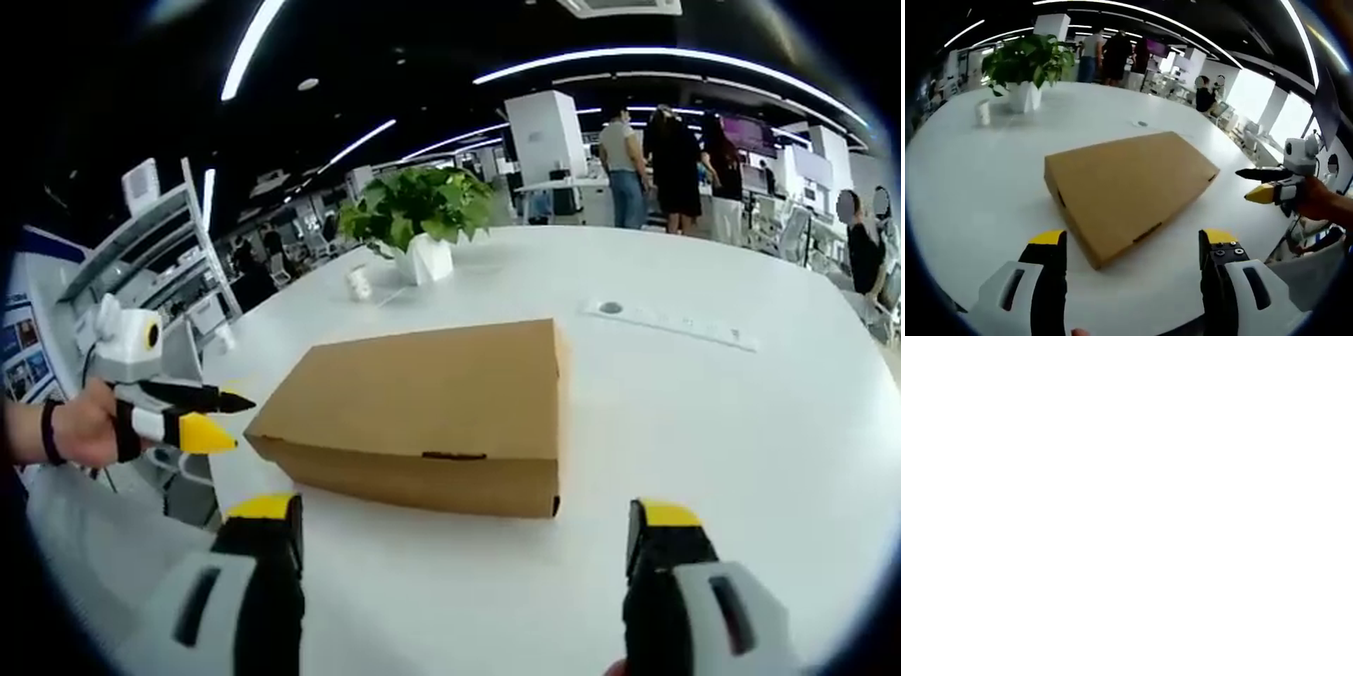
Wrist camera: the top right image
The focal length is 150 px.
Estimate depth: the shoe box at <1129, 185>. 185 mm
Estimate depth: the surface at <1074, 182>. 164 mm
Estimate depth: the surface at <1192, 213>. 297 mm
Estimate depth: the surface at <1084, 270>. 163 mm
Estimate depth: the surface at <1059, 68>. 392 mm
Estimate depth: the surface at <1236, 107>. 4074 mm
